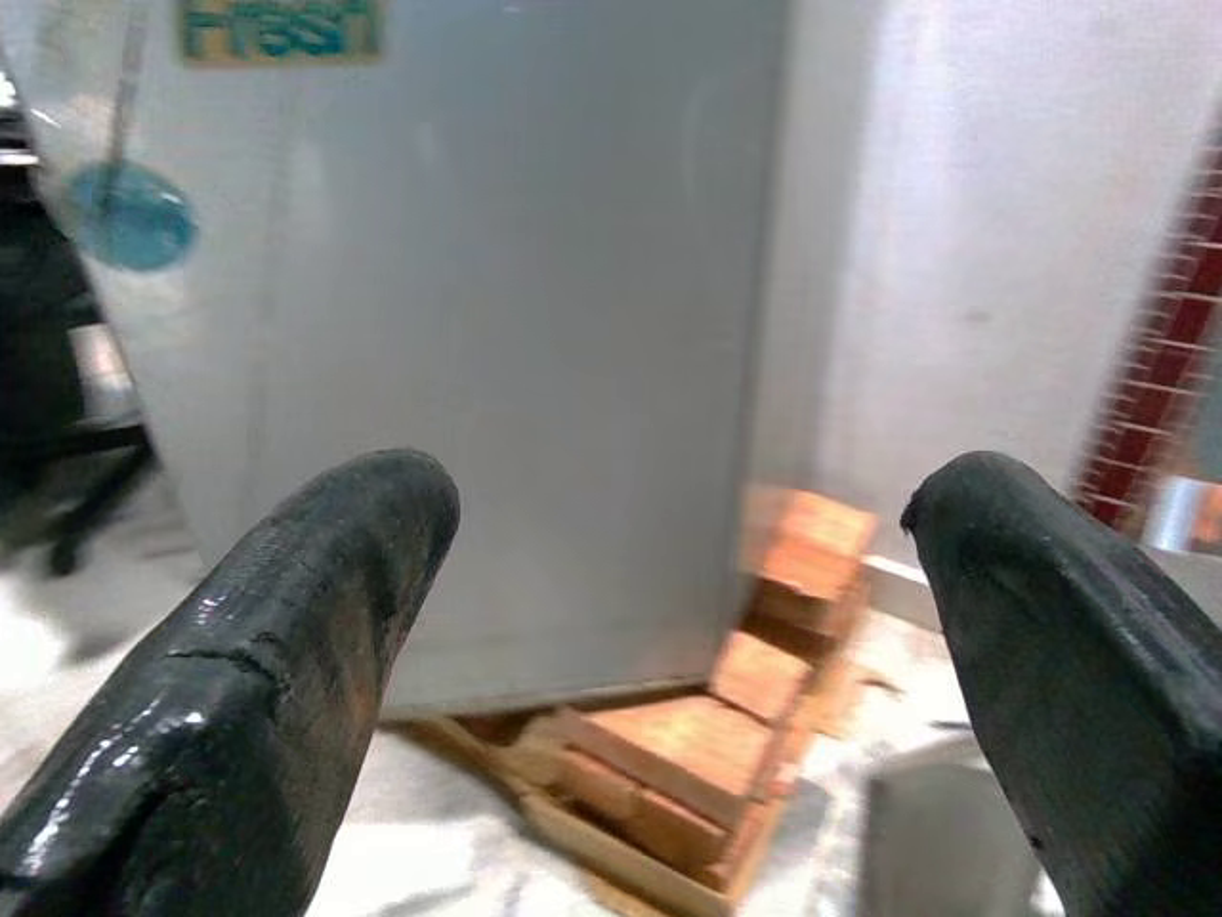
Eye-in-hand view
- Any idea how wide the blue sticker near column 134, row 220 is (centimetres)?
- 7.0 centimetres
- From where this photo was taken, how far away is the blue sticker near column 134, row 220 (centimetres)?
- 47.4 centimetres
